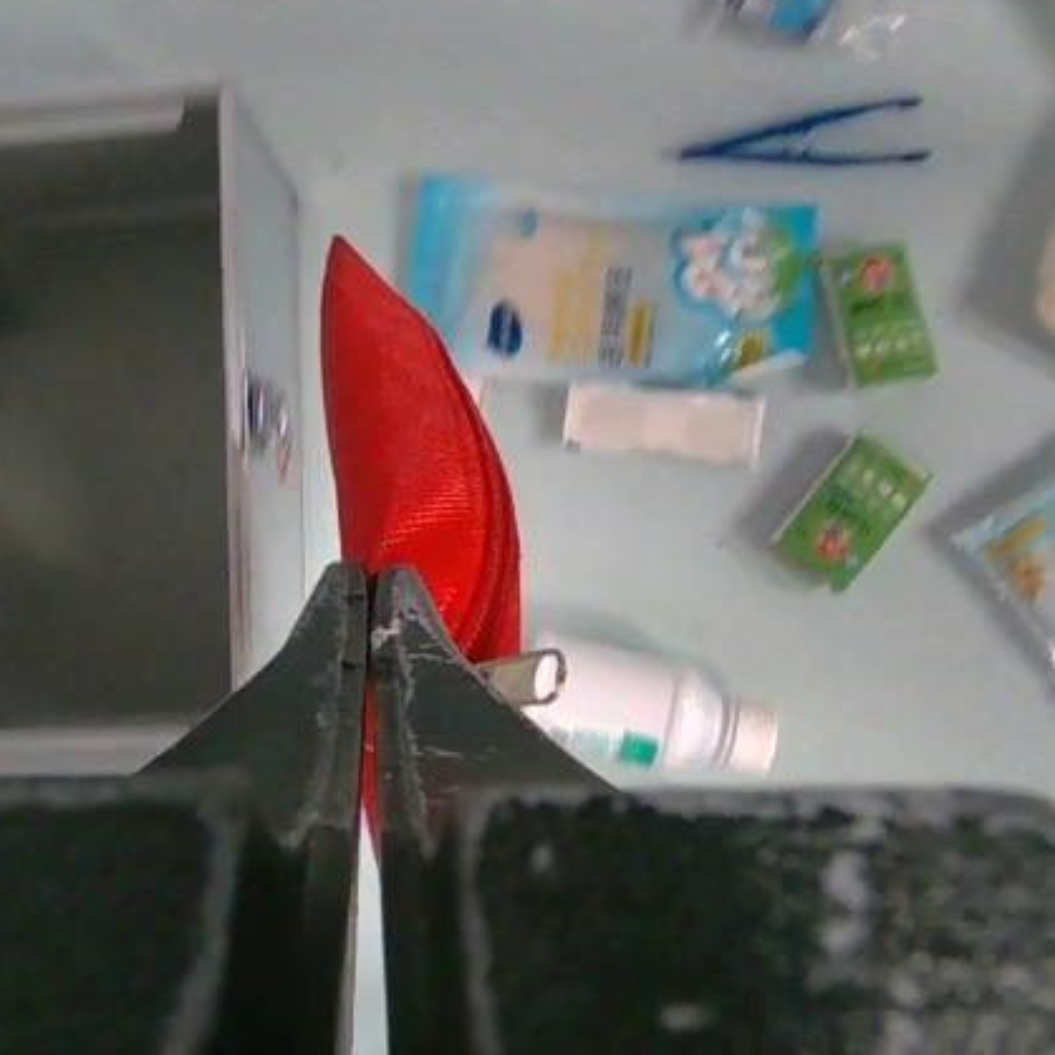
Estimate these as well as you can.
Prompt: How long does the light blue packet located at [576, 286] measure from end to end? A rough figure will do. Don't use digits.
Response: Eighteen centimetres.

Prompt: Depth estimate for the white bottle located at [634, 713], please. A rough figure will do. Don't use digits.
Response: Forty-three centimetres.

